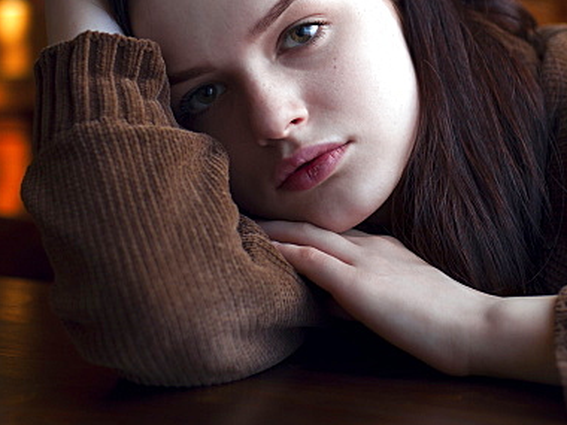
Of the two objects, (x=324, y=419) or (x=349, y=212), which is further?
(x=349, y=212)

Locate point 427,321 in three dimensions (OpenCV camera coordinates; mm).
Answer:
(79, 60, 604)

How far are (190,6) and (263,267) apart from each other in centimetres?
19

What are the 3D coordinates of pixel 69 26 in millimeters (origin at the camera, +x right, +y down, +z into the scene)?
(-145, -129, 778)

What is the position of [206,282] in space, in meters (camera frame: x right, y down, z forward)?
(-0.04, 0.04, 0.63)

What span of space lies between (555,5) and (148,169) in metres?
1.83

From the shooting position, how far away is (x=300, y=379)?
0.60m

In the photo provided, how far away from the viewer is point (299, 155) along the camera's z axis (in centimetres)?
73

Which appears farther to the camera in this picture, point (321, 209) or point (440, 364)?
point (321, 209)

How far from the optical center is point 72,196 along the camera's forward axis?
0.67 meters

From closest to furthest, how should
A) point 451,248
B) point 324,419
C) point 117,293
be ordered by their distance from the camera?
1. point 324,419
2. point 117,293
3. point 451,248

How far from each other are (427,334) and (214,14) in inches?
10.3

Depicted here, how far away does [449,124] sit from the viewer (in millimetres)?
768

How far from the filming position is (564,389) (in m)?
0.52

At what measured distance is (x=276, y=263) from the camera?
69cm

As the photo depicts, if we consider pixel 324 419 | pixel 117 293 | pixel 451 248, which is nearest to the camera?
pixel 324 419

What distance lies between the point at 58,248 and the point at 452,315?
0.76ft

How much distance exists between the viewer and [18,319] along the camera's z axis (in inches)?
30.6

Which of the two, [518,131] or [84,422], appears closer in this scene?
[84,422]

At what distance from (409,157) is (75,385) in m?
0.29

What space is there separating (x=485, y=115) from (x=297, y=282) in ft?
0.67

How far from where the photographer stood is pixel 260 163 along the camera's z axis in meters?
0.75

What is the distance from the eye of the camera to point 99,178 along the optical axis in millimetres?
666
